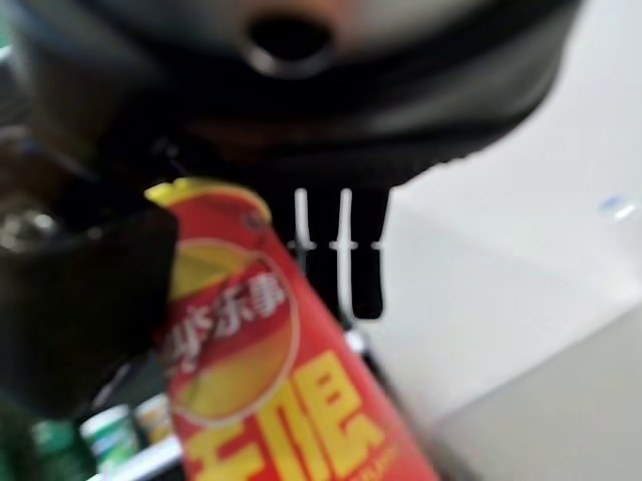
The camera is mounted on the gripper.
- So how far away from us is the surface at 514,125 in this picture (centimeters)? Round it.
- Approximately 7 centimeters.
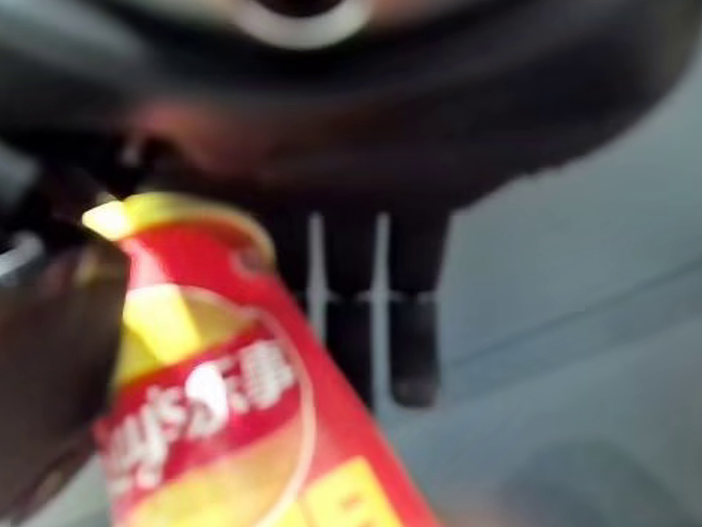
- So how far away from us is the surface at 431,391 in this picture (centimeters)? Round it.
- Approximately 13 centimeters.
